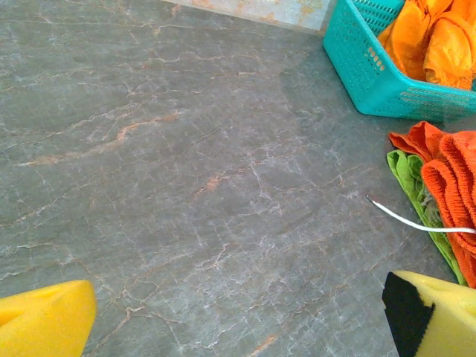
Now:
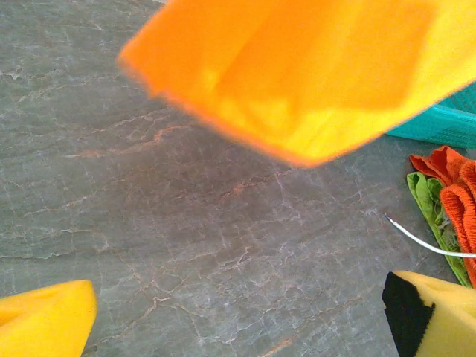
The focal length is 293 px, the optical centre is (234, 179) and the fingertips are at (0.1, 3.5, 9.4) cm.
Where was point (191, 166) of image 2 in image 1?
[160, 163]
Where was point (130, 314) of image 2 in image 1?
[101, 329]
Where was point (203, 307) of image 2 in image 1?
[181, 312]
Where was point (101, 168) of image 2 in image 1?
[60, 174]
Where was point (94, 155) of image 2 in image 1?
[50, 161]
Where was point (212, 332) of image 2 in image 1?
[192, 338]
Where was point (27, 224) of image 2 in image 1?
out of view
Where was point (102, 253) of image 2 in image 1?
[66, 266]
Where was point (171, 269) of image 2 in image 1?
[144, 276]
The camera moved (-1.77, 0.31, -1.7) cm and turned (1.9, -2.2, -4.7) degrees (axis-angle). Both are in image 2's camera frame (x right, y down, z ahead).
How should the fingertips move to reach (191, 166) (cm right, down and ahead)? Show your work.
Match in image 1: (160, 163)
Lens distortion: small
Corrected for the turn = (160, 163) rotated by (-1.9, 2.2, 4.7) degrees = (173, 167)
Shift in x = 173 - 191 = -18 px
Pixels from centre = 173 - 234 = -61 px
Depth = (focal length × move right - pixels from centre × move ahead) / shift = (293 × (-1.77) - (-61) × (-1.7)) / (-18) = (-518.61 - 103.7) / (-18) = -622.31 / (-18) = 34.6 cm
Right of the camera = (x - centre x) × depth / focal length = (191 - 234) × 34.6 / 293 = -5.1 cm
Down from the camera = (y - centre y) × depth / focal length = (166 - 179) × 34.6 / 293 = -1.5 cm
From the fingertips = (right, down, depth) - fingertips = (-5.1, -1.5, 34.6) - (0.1, 3.5, 9.4) = (-5.2, -5.0, 25.2) cm
Between the fingers? no
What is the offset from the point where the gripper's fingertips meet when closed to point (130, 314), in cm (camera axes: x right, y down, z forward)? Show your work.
Match in image 1: (101, 329)
Lens distortion: small
Corrected for the turn = (101, 329) rotated by (-1.9, 2.2, 4.7) degrees = (100, 328)
Shift in x = 100 - 130 = -30 px
Pixels from centre = 100 - 234 = -134 px
Depth = (focal length × move right - pixels from centre × move ahead) / shift = (293 × (-1.77) - (-134) × (-1.7)) / (-30) = (-518.61 - 227.8) / (-30) = -746.41 / (-30) = 24.9 cm
Right of the camera = (x - centre x) × depth / focal length = (130 - 234) × 24.9 / 293 = -8.8 cm
Down from the camera = (y - centre y) × depth / focal length = (314 - 179) × 24.9 / 293 = 11.5 cm
From the fingertips = (right, down, depth) - fingertips = (-8.8, 11.5, 24.9) - (0.1, 3.5, 9.4) = (-8.9, 8.0, 15.5) cm
Between the fingers? no
